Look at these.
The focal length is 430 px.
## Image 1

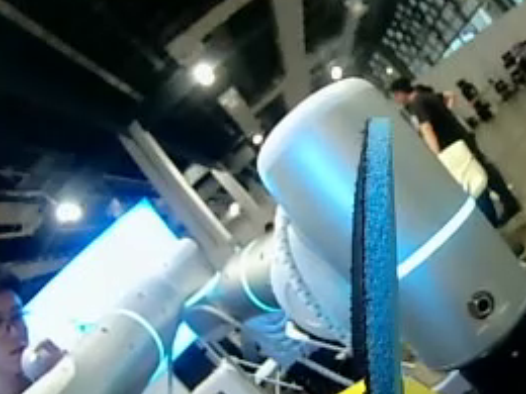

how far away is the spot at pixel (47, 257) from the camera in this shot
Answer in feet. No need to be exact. ~21 feet
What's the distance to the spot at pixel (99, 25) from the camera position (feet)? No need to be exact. ~18 feet
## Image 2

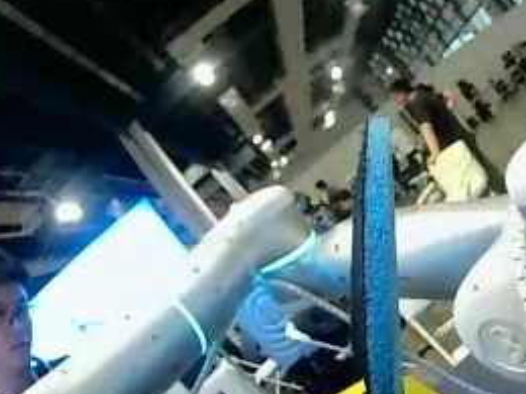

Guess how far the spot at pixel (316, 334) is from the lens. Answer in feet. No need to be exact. ~9 feet
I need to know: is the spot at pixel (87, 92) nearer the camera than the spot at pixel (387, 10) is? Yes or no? yes
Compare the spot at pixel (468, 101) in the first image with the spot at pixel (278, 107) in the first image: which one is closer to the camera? the spot at pixel (468, 101) in the first image
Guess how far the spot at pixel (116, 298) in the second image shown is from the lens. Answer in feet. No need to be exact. ~6 feet
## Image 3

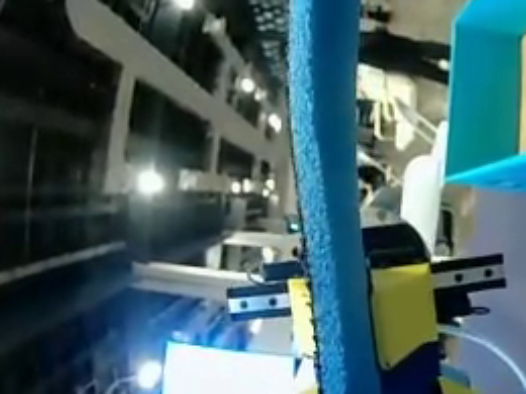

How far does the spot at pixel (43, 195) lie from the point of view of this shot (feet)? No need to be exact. ~17 feet
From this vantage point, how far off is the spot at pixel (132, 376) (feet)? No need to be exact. ~21 feet
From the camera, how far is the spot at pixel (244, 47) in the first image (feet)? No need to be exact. ~23 feet
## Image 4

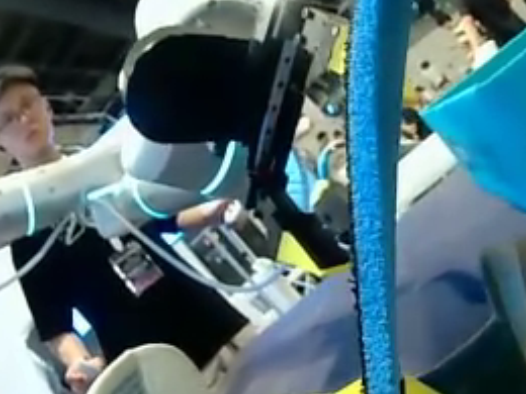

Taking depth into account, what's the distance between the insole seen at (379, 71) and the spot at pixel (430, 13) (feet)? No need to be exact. ~26 feet
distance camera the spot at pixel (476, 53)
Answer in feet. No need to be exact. ~9 feet
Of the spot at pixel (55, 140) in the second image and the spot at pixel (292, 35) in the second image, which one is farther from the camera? the spot at pixel (292, 35) in the second image
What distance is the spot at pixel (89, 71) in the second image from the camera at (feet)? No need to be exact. ~19 feet
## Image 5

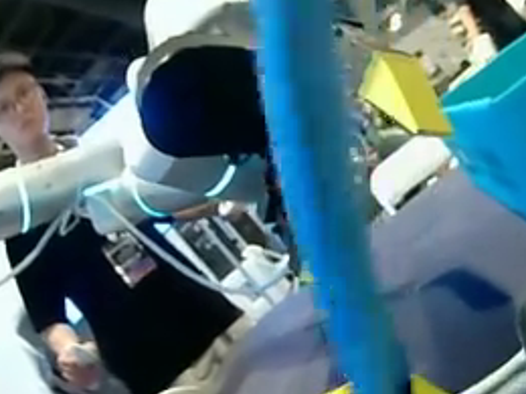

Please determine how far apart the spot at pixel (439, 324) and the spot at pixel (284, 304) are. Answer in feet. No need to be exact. ~2 feet
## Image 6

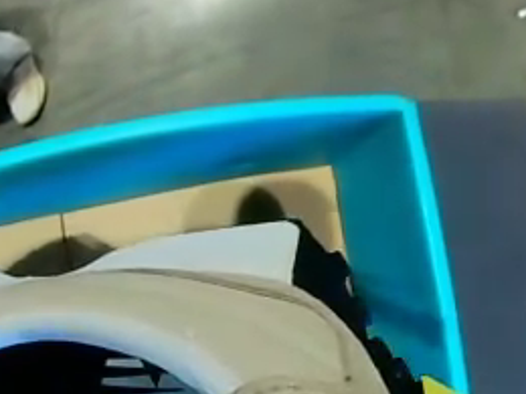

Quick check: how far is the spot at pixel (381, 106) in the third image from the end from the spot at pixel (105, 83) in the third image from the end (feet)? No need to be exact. ~25 feet
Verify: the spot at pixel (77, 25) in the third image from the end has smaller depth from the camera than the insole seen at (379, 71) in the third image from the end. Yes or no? no
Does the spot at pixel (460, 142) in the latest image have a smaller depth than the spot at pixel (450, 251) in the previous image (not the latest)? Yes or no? yes
